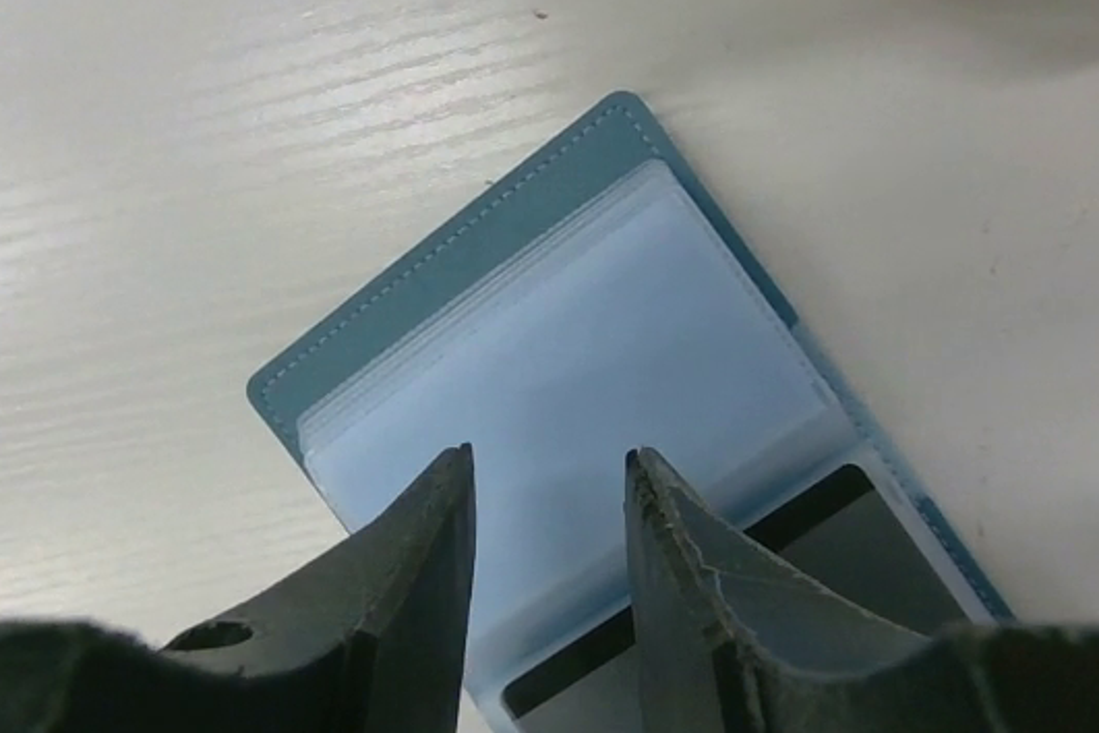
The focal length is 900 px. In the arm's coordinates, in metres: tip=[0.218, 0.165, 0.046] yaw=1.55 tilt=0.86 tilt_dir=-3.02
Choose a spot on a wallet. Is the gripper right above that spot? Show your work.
Wallet: at (576, 334)
Spot straight below the gripper: (573, 441)
Gap right in the image ≈ 0.001 m
Gap up in the image ≈ 0.021 m
Image right, in the arm's axes = (cos(yaw), sin(yaw)) = (cos(1.55), sin(1.55)) = (0.021, 1.000)
Image up, in the arm's axes = (-sin(yaw), cos(yaw)) = (-1.000, 0.021)
Move = gap right × image right + gap up × image up = 0.001 × (0.021, 1.000) + 0.021 × (-1.000, 0.021) = (-0.021, 0.001) m
Target = tip + move = (0.218, 0.165) + (-0.021, 0.001) = (0.197, 0.166) m
Length of the move = √((-0.021)² + 0.001²) = 0.021 m
Lined up (within 0.02 m)? 0.021 ≥ 0.02, so no
